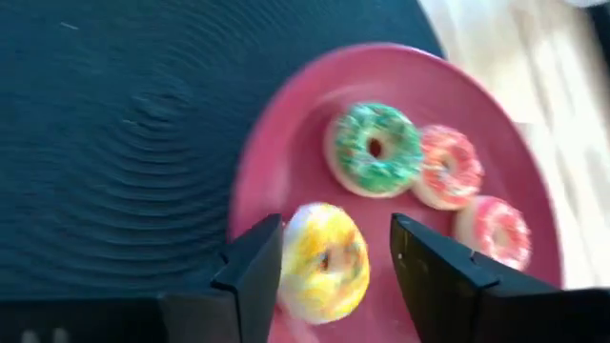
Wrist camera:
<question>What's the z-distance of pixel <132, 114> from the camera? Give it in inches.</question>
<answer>4.9 inches.</answer>
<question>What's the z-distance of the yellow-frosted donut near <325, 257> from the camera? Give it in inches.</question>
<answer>4.1 inches.</answer>
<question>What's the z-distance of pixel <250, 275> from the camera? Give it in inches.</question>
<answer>2.6 inches.</answer>
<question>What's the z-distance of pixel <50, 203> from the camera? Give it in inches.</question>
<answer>4.2 inches.</answer>
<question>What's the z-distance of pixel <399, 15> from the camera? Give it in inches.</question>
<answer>8.3 inches.</answer>
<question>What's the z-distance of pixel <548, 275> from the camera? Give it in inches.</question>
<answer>6.9 inches.</answer>
